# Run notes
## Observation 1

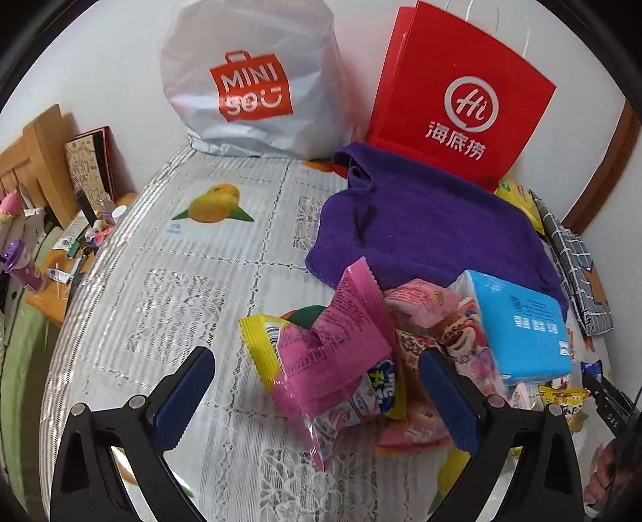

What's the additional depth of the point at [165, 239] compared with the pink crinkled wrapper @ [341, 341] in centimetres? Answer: 8.7 cm
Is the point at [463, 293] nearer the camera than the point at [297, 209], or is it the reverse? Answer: The point at [463, 293]
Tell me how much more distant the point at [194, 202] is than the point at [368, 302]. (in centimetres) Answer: 9.7 cm
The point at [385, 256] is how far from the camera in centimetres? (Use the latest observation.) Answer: 18.2 cm
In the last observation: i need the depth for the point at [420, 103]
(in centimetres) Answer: 23.9 cm
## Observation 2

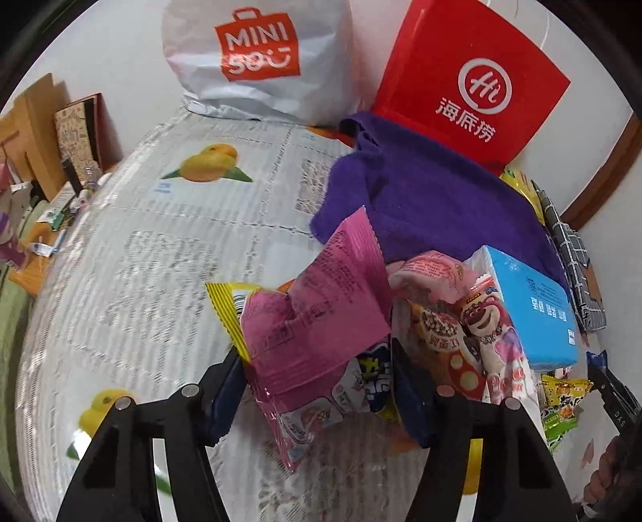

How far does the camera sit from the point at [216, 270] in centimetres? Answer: 15.3 cm
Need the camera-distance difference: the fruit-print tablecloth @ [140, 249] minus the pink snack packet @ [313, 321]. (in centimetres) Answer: 5.5 cm
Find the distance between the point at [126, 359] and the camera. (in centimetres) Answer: 11.0 cm
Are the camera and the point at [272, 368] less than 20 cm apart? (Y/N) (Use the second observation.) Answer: Y
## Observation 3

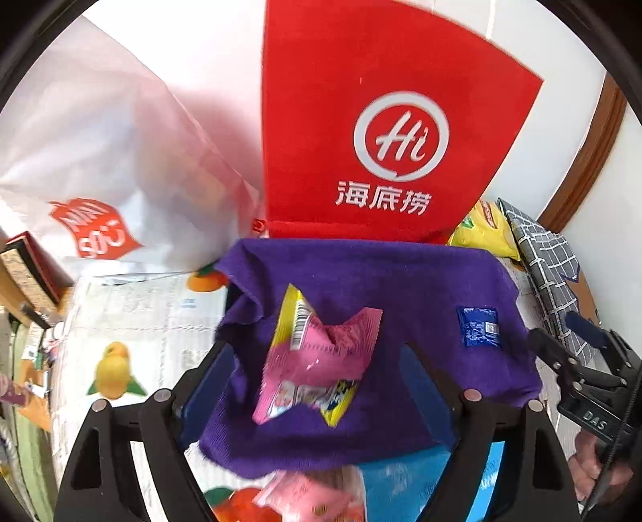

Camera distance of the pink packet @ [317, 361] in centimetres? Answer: 15.3 cm
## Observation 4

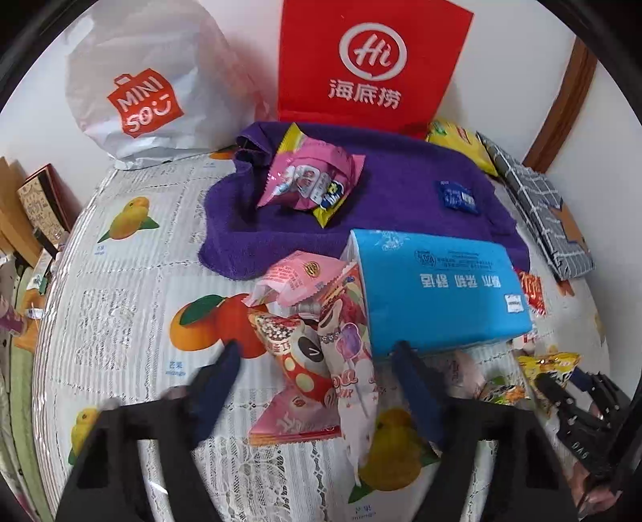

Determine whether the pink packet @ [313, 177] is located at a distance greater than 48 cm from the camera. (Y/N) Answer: N
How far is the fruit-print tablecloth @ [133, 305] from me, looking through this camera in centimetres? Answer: 17.1 cm
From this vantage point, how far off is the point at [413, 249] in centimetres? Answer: 15.5 cm
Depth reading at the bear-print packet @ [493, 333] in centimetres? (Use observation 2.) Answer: 10.5 cm
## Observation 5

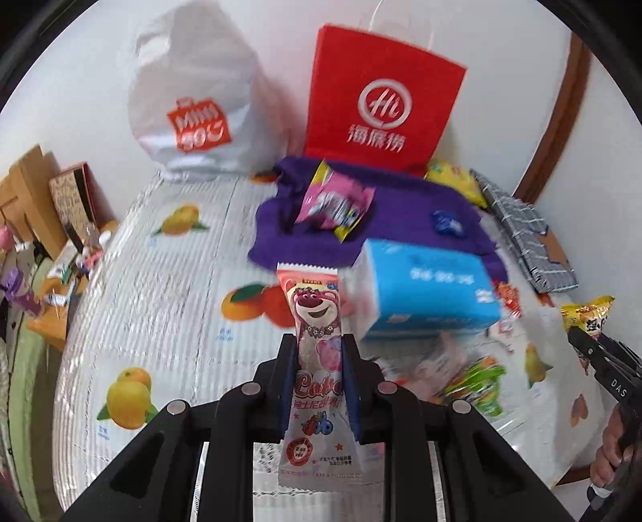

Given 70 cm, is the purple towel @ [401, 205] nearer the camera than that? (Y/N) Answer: Y
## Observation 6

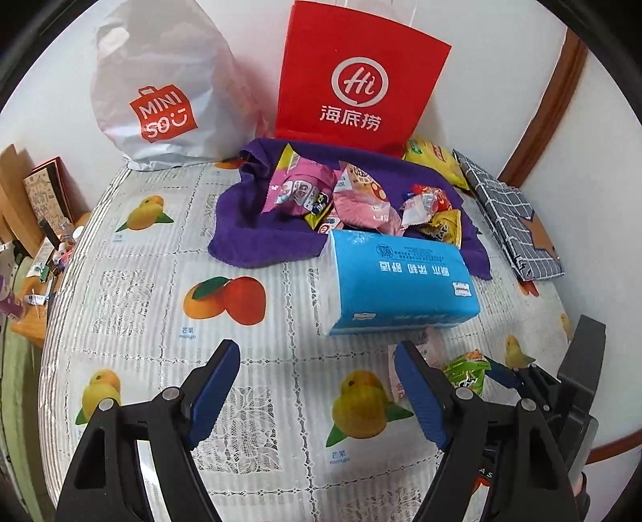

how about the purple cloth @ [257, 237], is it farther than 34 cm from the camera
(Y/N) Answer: N
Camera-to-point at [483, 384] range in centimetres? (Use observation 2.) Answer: 9.6 cm
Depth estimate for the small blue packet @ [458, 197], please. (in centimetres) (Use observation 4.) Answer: 26.7 cm
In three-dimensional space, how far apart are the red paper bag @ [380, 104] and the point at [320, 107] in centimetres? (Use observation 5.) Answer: 9.4 cm
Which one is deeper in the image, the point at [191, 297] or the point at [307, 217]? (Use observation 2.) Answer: The point at [307, 217]
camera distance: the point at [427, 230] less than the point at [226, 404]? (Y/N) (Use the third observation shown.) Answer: N
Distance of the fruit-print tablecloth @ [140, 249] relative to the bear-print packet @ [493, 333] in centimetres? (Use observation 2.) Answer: 23.2 cm
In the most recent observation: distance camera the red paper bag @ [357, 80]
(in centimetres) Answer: 26.5 cm
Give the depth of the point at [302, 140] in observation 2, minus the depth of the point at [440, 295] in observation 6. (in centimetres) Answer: 4.4 cm
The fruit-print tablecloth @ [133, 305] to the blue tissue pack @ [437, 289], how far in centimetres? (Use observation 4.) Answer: 24.0 cm
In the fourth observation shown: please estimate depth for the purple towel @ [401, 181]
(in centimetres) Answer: 28.8 cm
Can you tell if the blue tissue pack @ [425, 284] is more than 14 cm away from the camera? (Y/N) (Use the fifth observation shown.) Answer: Y
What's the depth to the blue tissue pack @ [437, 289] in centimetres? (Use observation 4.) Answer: 14.3 cm
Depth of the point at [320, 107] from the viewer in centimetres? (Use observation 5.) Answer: 31.2 cm
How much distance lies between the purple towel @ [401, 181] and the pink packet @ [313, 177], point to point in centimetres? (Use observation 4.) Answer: 15.3 cm
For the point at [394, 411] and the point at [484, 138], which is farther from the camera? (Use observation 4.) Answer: The point at [484, 138]
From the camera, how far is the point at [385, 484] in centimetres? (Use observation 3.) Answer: 11.4 cm
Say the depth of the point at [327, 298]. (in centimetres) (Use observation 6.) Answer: 22.3 cm
